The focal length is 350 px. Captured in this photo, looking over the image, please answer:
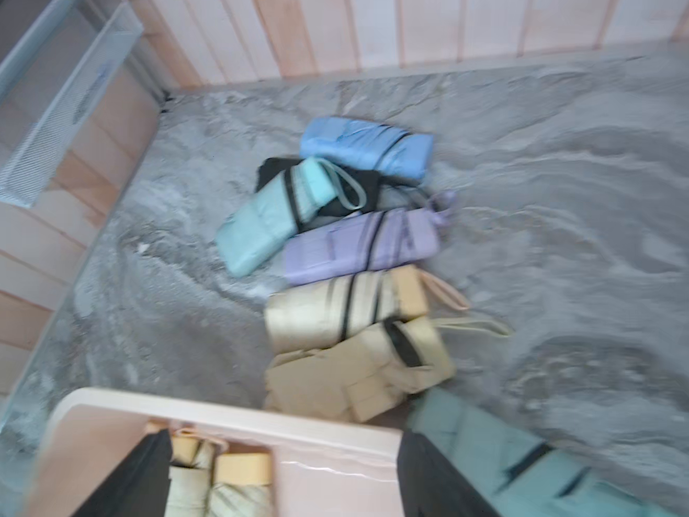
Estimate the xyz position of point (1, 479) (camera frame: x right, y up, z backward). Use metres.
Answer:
(-0.452, -0.274, -0.398)

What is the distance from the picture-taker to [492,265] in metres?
0.374

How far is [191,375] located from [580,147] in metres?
0.487

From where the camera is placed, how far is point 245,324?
1.350ft

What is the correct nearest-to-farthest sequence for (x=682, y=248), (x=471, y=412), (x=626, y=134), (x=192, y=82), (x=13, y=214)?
(x=471, y=412) → (x=682, y=248) → (x=626, y=134) → (x=13, y=214) → (x=192, y=82)

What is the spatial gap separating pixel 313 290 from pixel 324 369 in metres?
0.078

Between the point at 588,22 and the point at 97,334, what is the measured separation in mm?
727

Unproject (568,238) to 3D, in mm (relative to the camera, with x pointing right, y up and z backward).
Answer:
(205, 18, -369)

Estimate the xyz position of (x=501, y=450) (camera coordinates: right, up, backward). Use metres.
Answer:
(0.112, -0.133, -0.285)

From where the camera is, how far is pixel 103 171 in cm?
55.4

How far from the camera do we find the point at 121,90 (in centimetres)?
55.7

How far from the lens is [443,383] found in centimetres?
33.8

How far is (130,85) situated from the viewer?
57.0 centimetres

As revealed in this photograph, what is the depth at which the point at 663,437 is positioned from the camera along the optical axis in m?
0.297

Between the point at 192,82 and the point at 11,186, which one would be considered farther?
the point at 192,82

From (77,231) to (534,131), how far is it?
26.53 inches

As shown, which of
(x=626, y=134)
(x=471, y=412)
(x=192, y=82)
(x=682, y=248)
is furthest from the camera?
(x=192, y=82)

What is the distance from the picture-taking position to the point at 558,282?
0.355 meters

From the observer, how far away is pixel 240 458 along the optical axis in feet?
1.045

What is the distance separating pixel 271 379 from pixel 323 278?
112 millimetres

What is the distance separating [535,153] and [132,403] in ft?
1.484

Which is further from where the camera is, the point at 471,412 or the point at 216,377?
the point at 216,377

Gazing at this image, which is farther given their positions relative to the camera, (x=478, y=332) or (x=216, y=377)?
(x=216, y=377)
